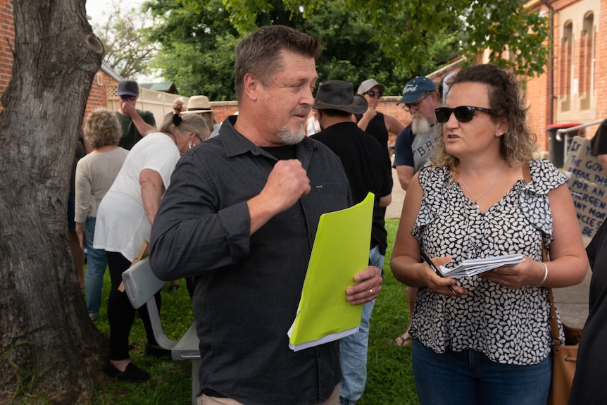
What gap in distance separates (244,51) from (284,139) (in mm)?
351

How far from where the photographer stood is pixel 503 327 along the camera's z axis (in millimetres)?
2186

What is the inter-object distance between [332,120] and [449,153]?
1783 mm

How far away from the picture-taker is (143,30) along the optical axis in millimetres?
29953

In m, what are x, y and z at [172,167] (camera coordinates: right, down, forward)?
(-0.94, -0.25, 4.19)

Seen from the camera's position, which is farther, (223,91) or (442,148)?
(223,91)

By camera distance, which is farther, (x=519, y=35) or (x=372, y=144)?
(x=519, y=35)

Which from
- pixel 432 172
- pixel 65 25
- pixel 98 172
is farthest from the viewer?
pixel 98 172

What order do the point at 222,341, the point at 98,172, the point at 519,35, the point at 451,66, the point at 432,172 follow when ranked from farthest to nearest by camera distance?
the point at 451,66 > the point at 519,35 > the point at 98,172 > the point at 432,172 > the point at 222,341

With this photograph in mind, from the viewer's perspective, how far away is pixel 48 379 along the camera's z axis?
12.2 ft

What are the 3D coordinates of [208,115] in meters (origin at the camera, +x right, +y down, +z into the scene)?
(-1.04, -0.95, 6.36)

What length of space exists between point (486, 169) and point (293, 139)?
2.77 feet

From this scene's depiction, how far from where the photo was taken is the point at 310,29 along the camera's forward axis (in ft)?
87.1

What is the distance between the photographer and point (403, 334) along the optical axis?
517 centimetres

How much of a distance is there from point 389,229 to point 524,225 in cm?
727

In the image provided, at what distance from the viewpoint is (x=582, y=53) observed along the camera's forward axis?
19953 mm

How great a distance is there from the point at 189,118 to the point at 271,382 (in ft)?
9.72

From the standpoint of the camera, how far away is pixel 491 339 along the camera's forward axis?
219cm

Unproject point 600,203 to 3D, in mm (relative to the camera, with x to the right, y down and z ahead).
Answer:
(2857, 7, 5633)

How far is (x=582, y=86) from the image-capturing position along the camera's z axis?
20.0 m

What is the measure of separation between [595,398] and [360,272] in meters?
0.77

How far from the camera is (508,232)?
7.16 feet
